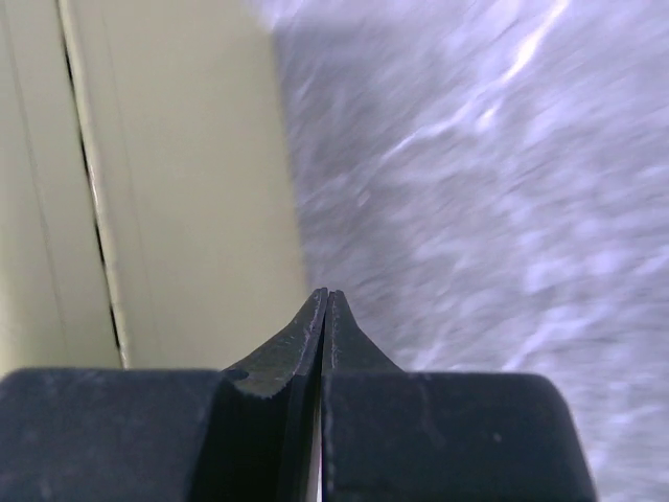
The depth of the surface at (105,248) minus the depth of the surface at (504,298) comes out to -14 cm.
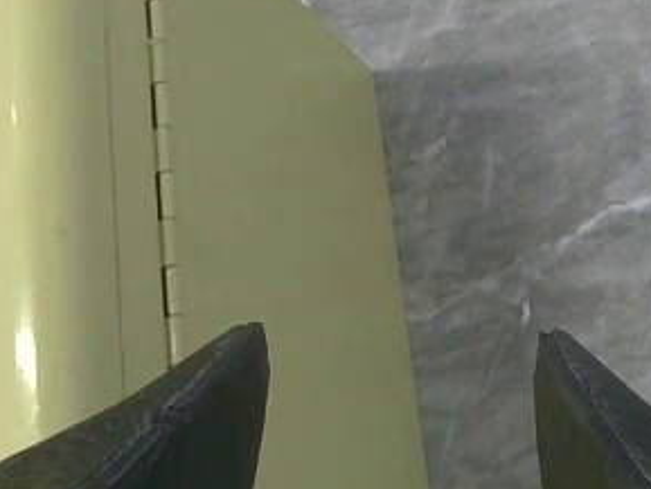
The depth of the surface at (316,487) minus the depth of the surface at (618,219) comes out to -8 cm.
